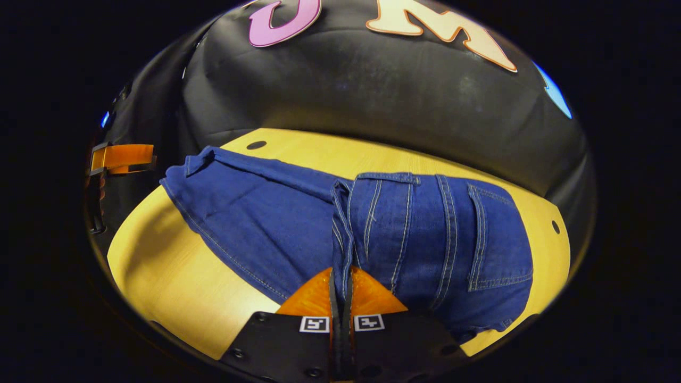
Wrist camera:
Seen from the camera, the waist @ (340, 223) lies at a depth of 14.9 centimeters.
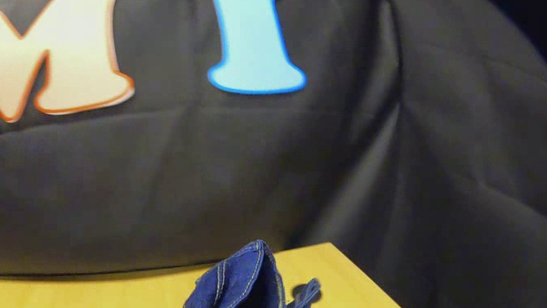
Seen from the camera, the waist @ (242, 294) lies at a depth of 11.3 centimeters.
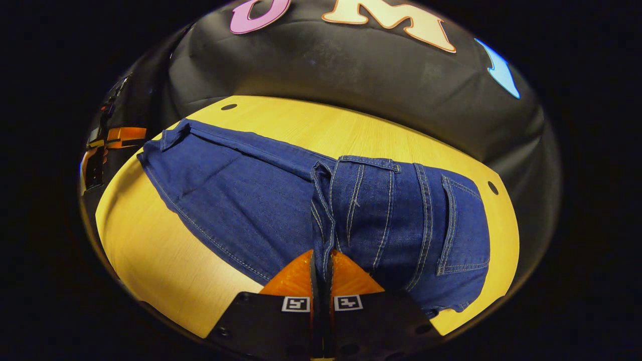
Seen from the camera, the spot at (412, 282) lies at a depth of 9.2 centimeters.
